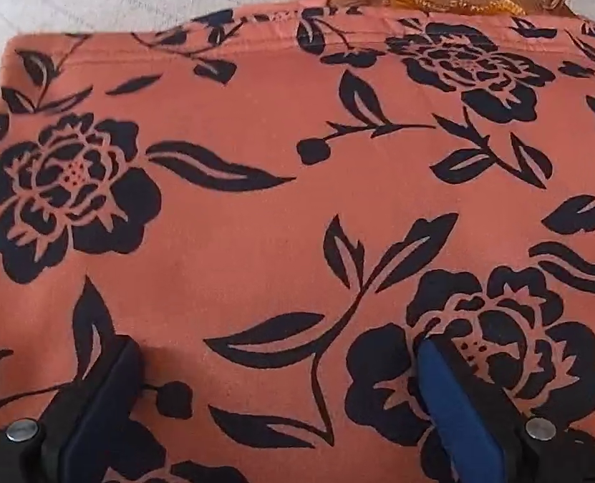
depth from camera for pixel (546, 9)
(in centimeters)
Somewhere near 21.1 cm.

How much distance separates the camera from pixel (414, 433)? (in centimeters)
Roughly 10.2 cm from the viewpoint.

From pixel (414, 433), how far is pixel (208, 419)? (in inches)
Around 2.1 in, point to point.

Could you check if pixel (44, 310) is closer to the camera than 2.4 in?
No.

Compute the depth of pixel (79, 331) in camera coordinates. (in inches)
It's roughly 4.7 in from the lens.

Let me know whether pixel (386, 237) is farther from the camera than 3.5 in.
Yes.

